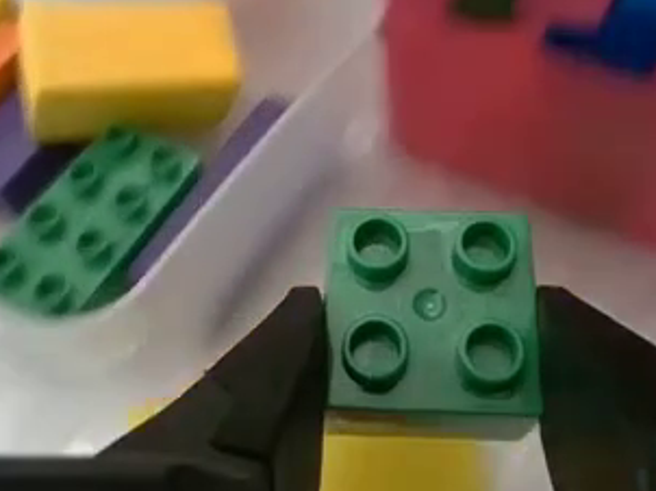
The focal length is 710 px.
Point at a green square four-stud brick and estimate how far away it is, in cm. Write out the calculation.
Pixel: (431, 272)
Edge pixels: (434, 213), (434, 433)
Size in the image = 433 - 213 = 220 px
True size ≈ 3.2 cm
Depth = focal length · true size / size in the image = 710 · 3.2 / 220 = 10.3 cm
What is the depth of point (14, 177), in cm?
20.4
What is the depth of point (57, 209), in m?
0.19
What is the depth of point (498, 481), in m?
0.18
